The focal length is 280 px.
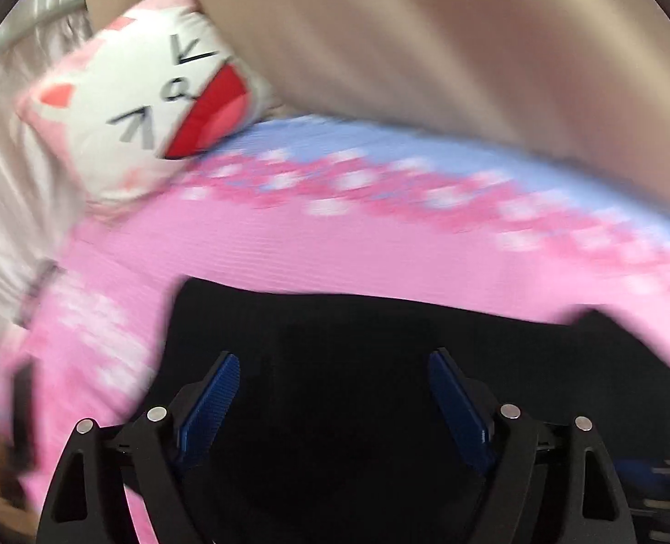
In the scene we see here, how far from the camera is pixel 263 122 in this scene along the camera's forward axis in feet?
1.41

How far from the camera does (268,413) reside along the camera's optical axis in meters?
0.14

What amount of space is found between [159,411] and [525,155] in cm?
45.0

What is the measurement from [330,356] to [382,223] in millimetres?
141

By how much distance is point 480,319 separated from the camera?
15.6 cm

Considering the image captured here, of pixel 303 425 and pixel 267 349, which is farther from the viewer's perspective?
pixel 267 349

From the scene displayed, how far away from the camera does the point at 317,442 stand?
0.13 m

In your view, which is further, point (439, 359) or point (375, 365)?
point (375, 365)

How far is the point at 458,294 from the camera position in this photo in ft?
0.65

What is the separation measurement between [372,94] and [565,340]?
356 mm

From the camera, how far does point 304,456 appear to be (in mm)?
126

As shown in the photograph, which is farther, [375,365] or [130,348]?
[130,348]

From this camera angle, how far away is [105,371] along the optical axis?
175mm

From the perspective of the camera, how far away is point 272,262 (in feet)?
0.77

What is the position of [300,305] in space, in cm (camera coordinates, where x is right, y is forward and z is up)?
(-2.2, 18.0, -2.1)

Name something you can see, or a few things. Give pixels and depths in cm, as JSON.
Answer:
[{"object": "beige padded headboard", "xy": [426, 50], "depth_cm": 23.3}, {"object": "pink flowered bedsheet", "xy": [242, 252], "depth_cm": 24.7}, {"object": "white cat-face pillow", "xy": [142, 106], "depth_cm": 25.9}]

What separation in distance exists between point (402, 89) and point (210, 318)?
337 mm

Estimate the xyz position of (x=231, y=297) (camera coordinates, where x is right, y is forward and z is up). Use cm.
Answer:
(-7.1, 18.6, -1.8)
